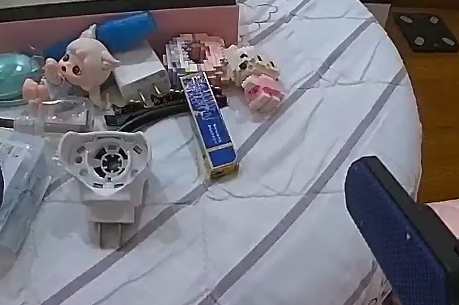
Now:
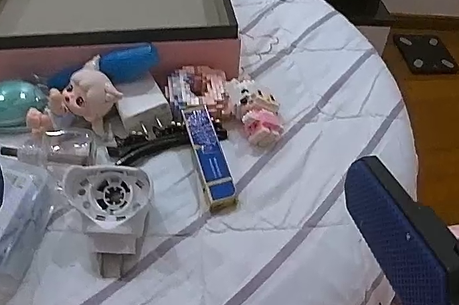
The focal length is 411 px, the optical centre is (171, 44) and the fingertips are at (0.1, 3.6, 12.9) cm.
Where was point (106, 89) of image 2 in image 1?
[103, 57]
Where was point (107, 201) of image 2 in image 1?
[104, 169]
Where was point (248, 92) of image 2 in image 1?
[247, 57]
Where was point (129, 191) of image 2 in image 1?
[127, 157]
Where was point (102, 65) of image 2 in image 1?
[99, 34]
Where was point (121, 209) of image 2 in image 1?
[119, 176]
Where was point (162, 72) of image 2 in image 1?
[160, 40]
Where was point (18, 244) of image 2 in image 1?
[14, 215]
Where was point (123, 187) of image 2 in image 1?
[120, 154]
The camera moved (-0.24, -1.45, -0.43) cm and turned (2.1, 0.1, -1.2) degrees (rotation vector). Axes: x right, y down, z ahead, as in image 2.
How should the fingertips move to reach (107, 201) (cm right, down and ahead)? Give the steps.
In image 1: (104, 169)
Lens distortion: too large to triangulate
Depth by eye ≈ 23.8 cm
Right of the camera ≈ -4.0 cm
Down from the camera ≈ 9.7 cm
From the fingertips = (right, down, depth) − fingertips = (-4.0, 9.7, 23.8) − (0.1, 3.6, 12.9) = (-4.1, 6.1, 10.9) cm
Between the fingers? no
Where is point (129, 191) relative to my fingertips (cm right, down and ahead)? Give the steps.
In image 1: (127, 157)
Lens distortion: too large to triangulate
Depth by eye ≈ 24.2 cm
Right of the camera ≈ -2.6 cm
Down from the camera ≈ 9.1 cm
From the fingertips = (right, down, depth) − fingertips = (-2.6, 9.1, 24.2) − (0.1, 3.6, 12.9) = (-2.7, 5.5, 11.3) cm
Between the fingers? no
